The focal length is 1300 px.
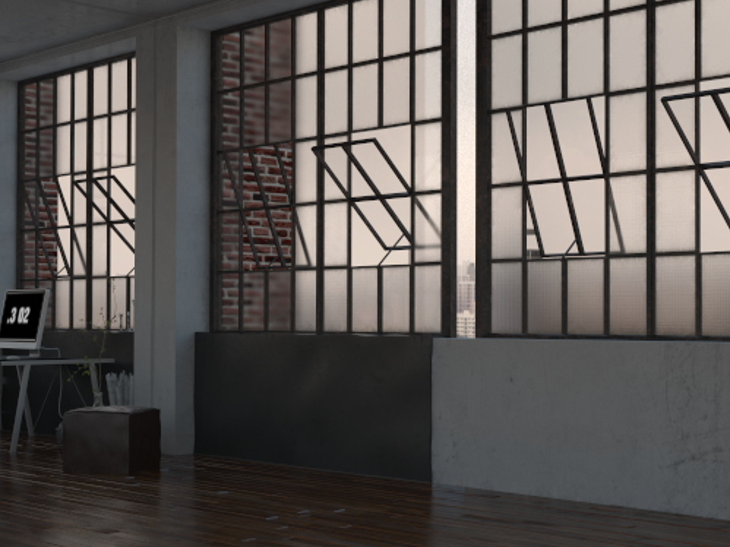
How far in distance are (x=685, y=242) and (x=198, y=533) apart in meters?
2.87

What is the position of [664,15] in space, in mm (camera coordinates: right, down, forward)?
(1605, -1386, 6851)

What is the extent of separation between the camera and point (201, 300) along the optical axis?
988 centimetres

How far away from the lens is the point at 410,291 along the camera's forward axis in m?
8.28

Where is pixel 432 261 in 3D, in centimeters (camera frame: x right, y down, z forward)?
(43, -8, 816)

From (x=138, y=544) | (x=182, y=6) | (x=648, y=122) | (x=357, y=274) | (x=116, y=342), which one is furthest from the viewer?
(x=116, y=342)

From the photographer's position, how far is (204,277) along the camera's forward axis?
32.5 feet

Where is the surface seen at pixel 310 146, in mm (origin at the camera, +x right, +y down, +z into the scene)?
(-367, -876, 9107)

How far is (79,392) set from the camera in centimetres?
1108

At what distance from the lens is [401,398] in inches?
319

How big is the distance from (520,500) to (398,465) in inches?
47.1

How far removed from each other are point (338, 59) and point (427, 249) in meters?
1.59

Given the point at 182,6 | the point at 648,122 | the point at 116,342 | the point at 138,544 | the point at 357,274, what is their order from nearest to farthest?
the point at 138,544 → the point at 648,122 → the point at 357,274 → the point at 182,6 → the point at 116,342

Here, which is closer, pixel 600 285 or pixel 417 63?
pixel 600 285

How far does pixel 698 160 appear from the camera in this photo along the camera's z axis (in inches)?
261

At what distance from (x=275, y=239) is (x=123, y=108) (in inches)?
89.2

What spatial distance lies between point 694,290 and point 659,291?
0.23 m

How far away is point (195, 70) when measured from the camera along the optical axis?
9902 mm

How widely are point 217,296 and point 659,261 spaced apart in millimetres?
4063

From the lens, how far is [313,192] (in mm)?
9070

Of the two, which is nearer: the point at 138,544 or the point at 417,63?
the point at 138,544

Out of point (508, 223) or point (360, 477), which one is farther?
point (360, 477)

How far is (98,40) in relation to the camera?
34.9 feet
